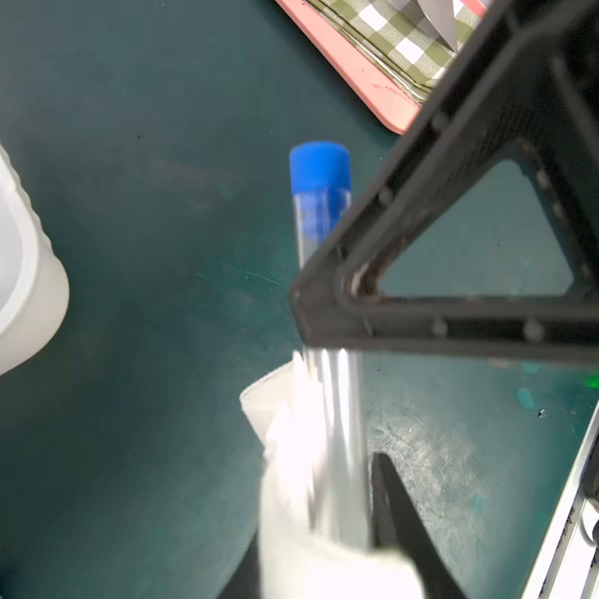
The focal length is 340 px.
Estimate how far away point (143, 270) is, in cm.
22.4
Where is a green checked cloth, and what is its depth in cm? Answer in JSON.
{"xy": [389, 30], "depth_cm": 34.1}
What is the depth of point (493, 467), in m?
0.251
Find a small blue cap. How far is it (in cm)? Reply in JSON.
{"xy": [319, 158], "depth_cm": 7.9}
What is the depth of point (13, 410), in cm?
18.6
